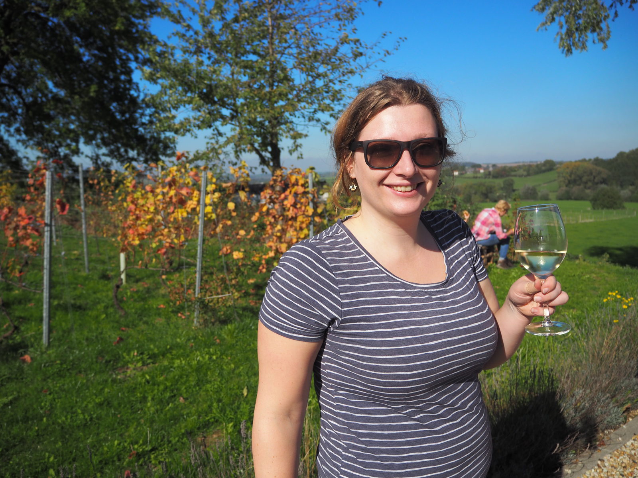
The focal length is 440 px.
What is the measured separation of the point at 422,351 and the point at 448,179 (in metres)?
0.87

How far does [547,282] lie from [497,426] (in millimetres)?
1628

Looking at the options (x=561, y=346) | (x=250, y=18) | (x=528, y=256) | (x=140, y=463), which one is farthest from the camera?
(x=250, y=18)

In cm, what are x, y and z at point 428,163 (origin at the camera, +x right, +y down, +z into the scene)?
(34, -23, 138)

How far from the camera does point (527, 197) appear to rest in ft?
37.3

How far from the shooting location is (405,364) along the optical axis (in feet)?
3.94

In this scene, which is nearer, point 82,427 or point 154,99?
point 82,427

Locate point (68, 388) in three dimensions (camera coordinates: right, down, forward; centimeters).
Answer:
(-222, 133, 390)

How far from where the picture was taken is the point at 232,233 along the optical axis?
6051 mm

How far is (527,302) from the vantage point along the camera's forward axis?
1.42 meters

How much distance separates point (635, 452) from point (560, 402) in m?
0.45

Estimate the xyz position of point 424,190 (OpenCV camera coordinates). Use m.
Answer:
(0.33, -0.15, 1.39)

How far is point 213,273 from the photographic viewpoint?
22.5ft

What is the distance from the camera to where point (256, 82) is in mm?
10352

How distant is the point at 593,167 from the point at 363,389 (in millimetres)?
12021

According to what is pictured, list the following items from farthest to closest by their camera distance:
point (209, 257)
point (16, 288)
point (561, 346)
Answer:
point (209, 257), point (16, 288), point (561, 346)

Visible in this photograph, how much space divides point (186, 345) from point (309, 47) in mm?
7921

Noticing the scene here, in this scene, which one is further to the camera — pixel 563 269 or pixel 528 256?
pixel 563 269

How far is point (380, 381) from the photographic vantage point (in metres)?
1.21

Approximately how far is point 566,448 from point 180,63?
1050 centimetres

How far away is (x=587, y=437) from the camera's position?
9.19ft

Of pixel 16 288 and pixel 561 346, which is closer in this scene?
pixel 561 346

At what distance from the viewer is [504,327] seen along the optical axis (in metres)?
1.50
